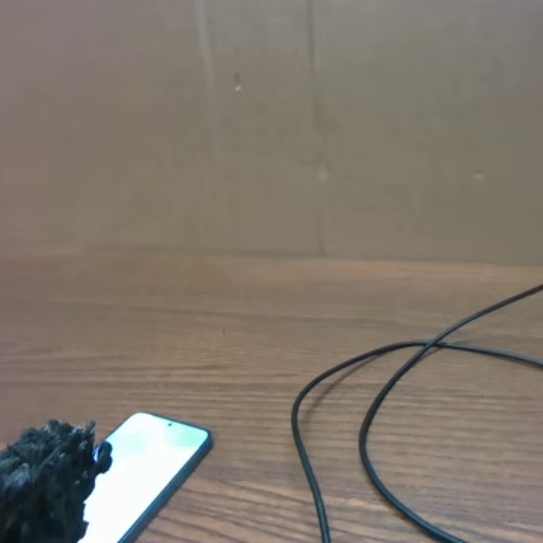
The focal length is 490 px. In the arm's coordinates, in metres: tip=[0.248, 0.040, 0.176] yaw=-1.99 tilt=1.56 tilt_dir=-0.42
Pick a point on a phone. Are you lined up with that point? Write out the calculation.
Phone: pixel (160, 445)
Spot straight below the gripper: below the picture
Error right in the picture ≈ -0.134 m
Error up in the picture ≈ 0.188 m
Picture right, in the arm's axes = (cos(yaw), sin(yaw)) = (cos(-1.99), sin(-1.99)) = (-0.407, -0.913)
Picture up, in the arm's axes = (-sin(yaw), cos(yaw)) = (0.913, -0.407)
Move = error right × picture right + error up × picture up = -0.134 × (-0.407, -0.913) + 0.188 × (0.913, -0.407) = (0.226, 0.046) m
Target = tip + move = (0.248, 0.040) + (0.226, 0.046) = (0.474, 0.086) m
Length of the move = √(0.226² + 0.046²) = 0.231 m
Lined up (within 0.02 m)? 0.231 ≥ 0.02, so no
